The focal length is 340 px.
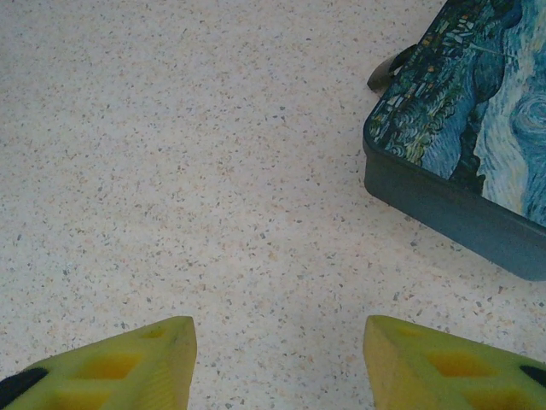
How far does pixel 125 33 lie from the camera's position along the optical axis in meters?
0.34

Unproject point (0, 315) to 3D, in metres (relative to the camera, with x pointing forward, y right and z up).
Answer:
(0.273, -0.226, -0.088)

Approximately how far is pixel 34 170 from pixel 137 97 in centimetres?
11.9

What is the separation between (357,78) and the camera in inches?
10.41

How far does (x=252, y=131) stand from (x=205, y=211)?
7.5 centimetres

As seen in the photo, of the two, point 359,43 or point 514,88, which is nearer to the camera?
point 514,88

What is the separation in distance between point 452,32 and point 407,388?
0.18 metres

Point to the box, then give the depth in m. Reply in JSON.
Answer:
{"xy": [461, 128], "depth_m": 0.158}

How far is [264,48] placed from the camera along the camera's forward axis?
293 mm

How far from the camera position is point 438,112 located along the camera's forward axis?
163 millimetres

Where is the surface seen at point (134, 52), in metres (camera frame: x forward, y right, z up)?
(0.327, -0.138, 0.154)

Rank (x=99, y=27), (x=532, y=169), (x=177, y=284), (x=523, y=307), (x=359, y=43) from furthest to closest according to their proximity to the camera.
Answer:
(x=99, y=27) → (x=359, y=43) → (x=177, y=284) → (x=523, y=307) → (x=532, y=169)

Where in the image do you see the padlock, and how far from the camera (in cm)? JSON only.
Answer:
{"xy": [388, 70], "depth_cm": 23.1}

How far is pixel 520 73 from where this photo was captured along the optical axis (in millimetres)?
160

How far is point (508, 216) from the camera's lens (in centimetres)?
14.4

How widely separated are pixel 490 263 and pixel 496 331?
4.0 cm

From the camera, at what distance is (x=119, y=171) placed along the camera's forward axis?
0.29 meters

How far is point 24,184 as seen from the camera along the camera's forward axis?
1.014 ft

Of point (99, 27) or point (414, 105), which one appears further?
point (99, 27)
